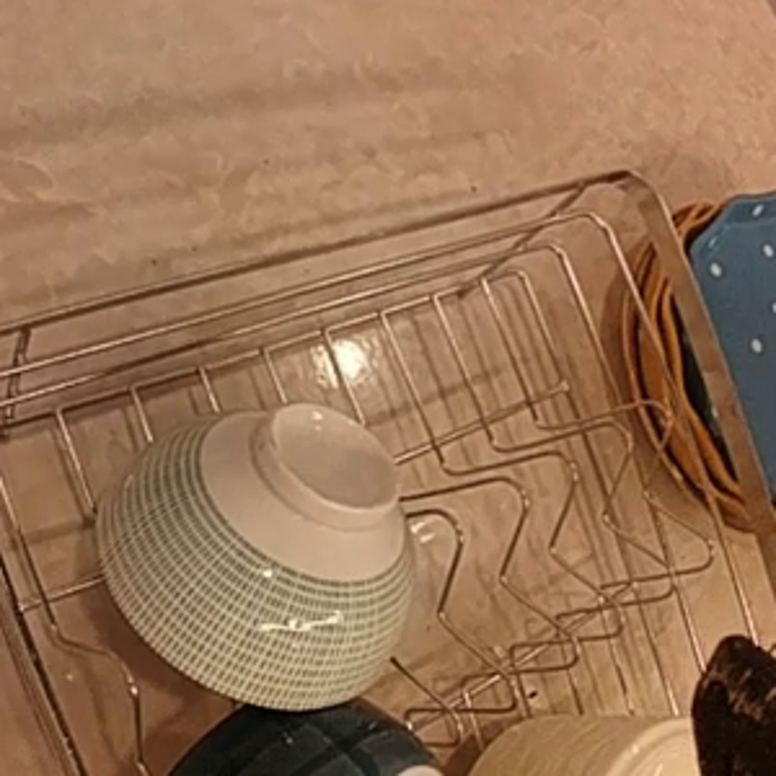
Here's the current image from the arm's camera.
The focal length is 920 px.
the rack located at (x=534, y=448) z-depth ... 44 cm.
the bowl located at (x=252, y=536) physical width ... 9 cm.
